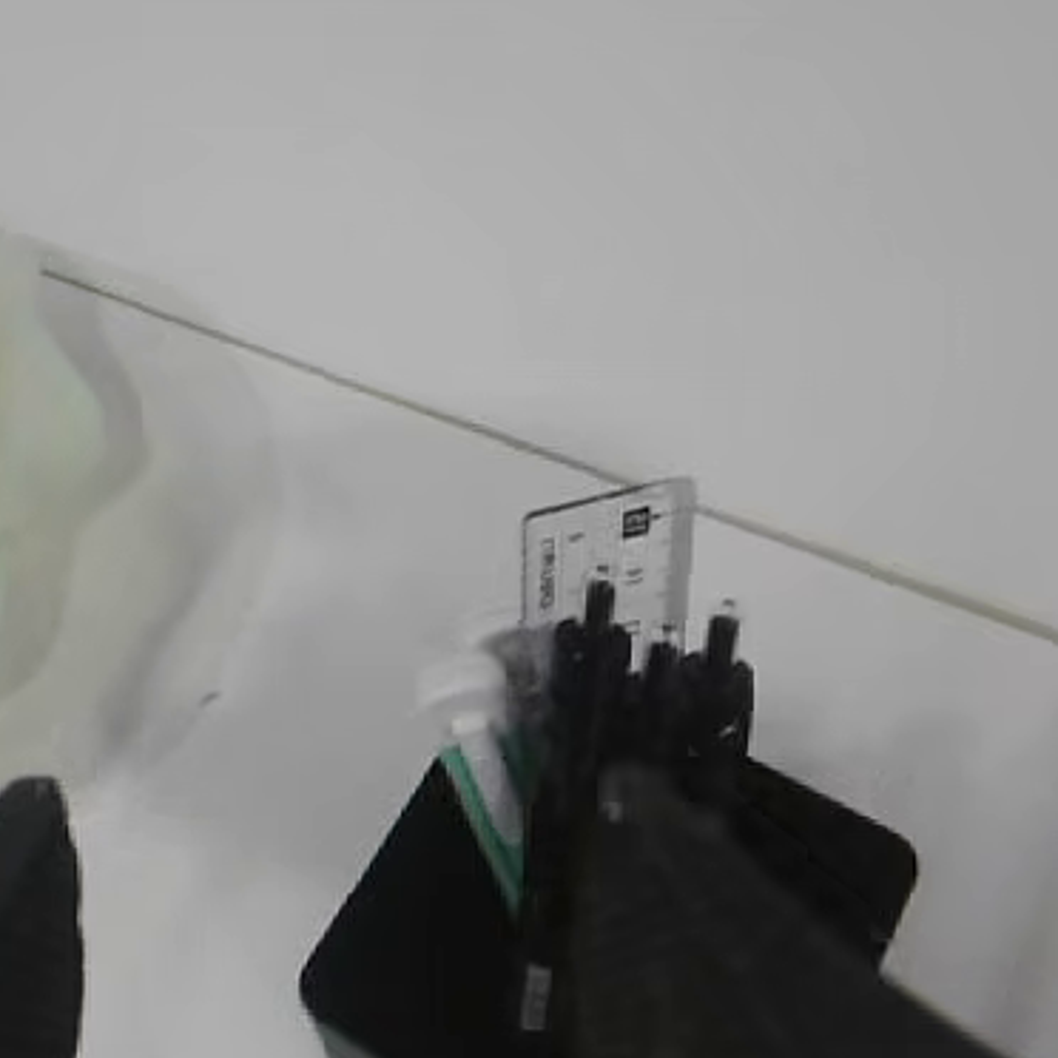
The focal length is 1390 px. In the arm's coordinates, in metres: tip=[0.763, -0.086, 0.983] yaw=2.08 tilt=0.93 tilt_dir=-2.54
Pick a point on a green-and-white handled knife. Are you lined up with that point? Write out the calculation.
Green-and-white handled knife: at (479, 746)
Going straight down, the gripper lands at: (389, 1017)
Offset right in the image ~ 0.016 m
Offset up in the image ~ 0.037 m
Image right, in the arm's axes = (cos(yaw), sin(yaw)) = (cos(2.08), sin(2.08)) = (-0.487, 0.873)
Image up, in the arm's axes = (-sin(yaw), cos(yaw)) = (-0.873, -0.487)
Move = offset right * image right + offset up * image up = 0.016 * (-0.487, 0.873) + 0.037 * (-0.873, -0.487) = (-0.040, -0.004) m
New position = tip + move = (0.763, -0.086) + (-0.040, -0.004) = (0.723, -0.090) m
Distance to move = sqrt((-0.040)**2 + (-0.004)**2) = 0.040 m
Lined up (within 0.02 m)? 0.040 >= 0.02, so no
